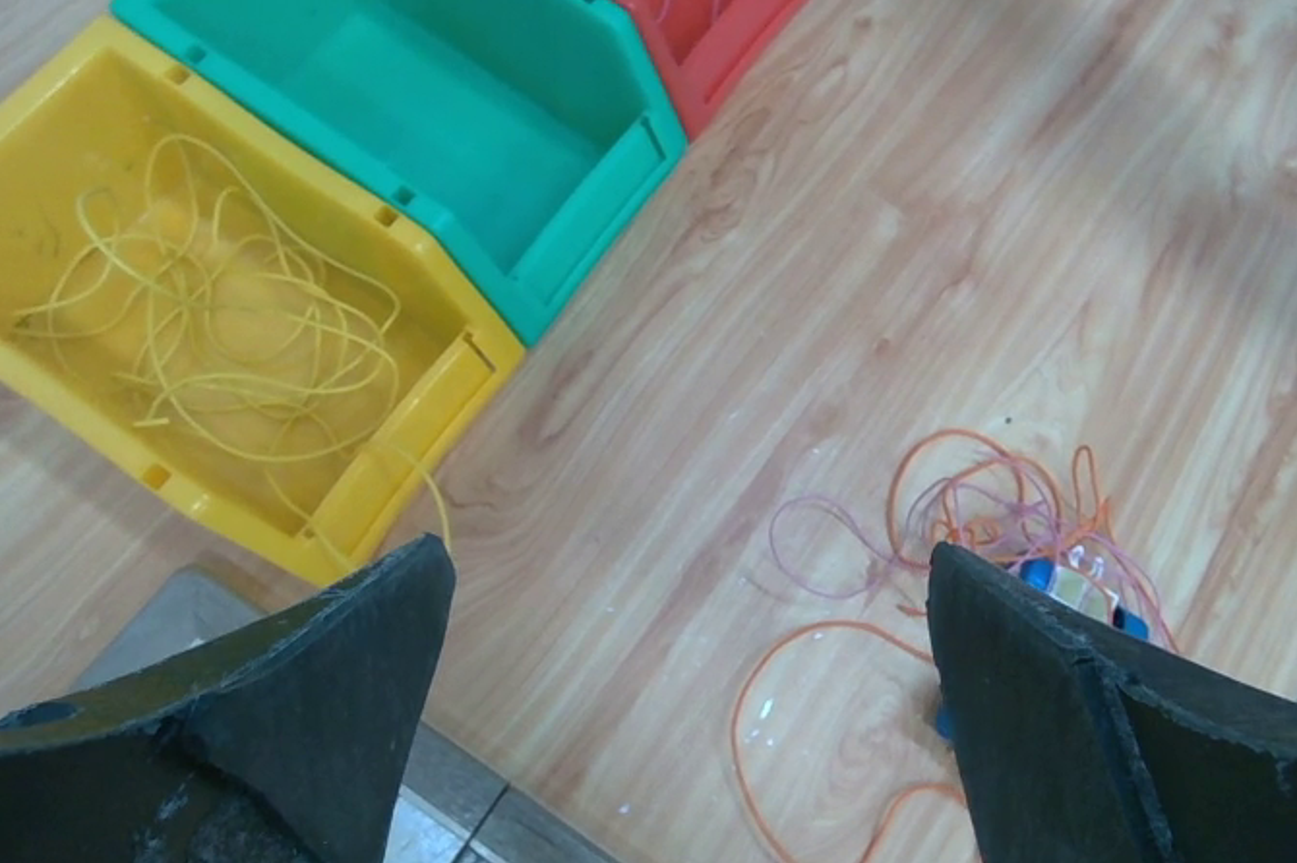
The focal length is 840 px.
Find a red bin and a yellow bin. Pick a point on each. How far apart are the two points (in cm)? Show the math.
Red bin: pixel (709, 28), depth ~ 37.6 cm
Yellow bin: pixel (144, 260), depth ~ 34.2 cm
Gap across the image ~ 26.0 cm
Depth gap = 37.6 - 34.2 = 3.4 cm
Total distance = sqrt(gap across the image**2 + depth gap**2) = sqrt(26.0**2 + 3.4**2) = 26.2 cm
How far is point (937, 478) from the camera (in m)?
0.388
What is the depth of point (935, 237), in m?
0.420
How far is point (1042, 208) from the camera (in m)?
0.436
